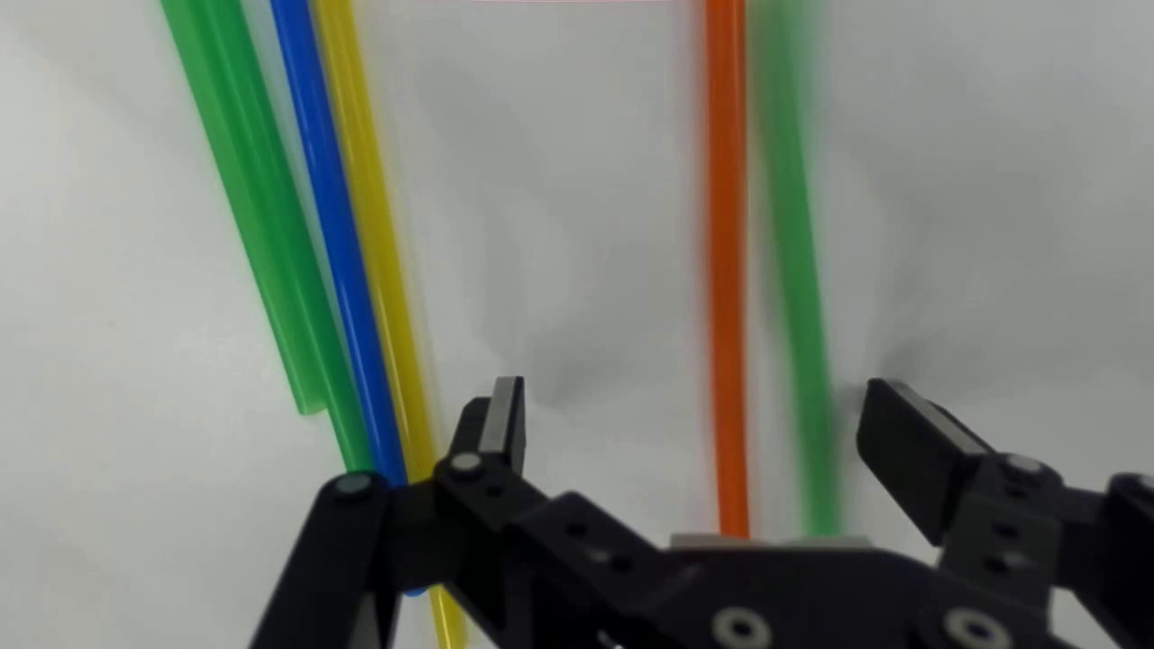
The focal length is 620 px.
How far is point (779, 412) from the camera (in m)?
0.16
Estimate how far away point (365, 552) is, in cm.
9.1
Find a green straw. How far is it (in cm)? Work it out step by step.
Location: (294, 316)
Edge pixels: (242, 241), (304, 221)
Size in pixels = sqrt((304 - 242)**2 + (241 - 221)**2) = 65 px
Real size ~ 1.6 cm
Distance = focal length * real size / size in pixels = 620 * 1.6 / 65 = 15.3 cm
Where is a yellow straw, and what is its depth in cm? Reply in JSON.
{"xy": [374, 213], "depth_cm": 14.6}
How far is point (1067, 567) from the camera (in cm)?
10.7
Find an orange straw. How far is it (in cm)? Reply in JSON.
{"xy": [723, 100], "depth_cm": 13.5}
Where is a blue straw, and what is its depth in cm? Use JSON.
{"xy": [298, 64], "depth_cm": 13.4}
